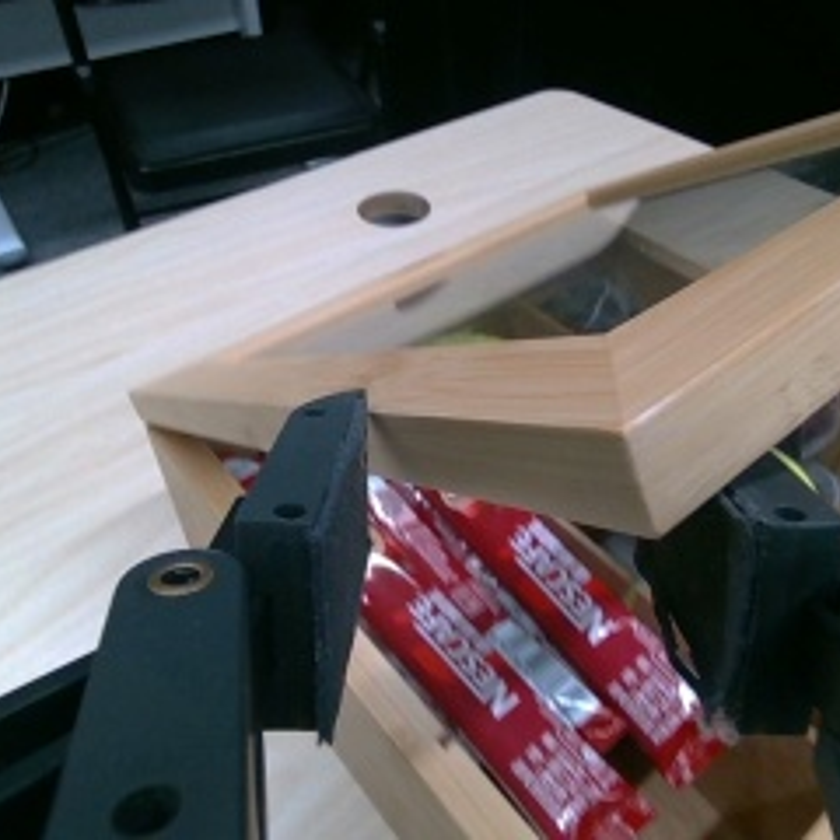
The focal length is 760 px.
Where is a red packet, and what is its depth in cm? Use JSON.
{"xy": [561, 782], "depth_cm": 18.2}
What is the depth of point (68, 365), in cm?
39.8
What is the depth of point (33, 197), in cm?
186.1
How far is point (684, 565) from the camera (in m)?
0.085
